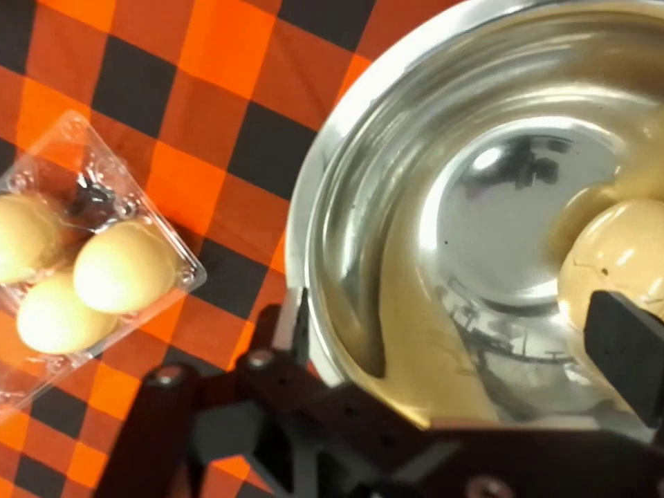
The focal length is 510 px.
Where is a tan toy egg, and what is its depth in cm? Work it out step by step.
Position in the image: (129, 260)
Edge pixels: (99, 234), (148, 304)
Size in pixels = sqrt((148 - 99)^2 + (304 - 234)^2) = 85 px
Actual size ≈ 4.3 cm
Distance from the camera = focal length * actual size / size in pixels = 510 * 4.3 / 85 = 25.8 cm
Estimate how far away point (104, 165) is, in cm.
29.0
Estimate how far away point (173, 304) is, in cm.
31.8
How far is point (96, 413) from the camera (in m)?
0.371
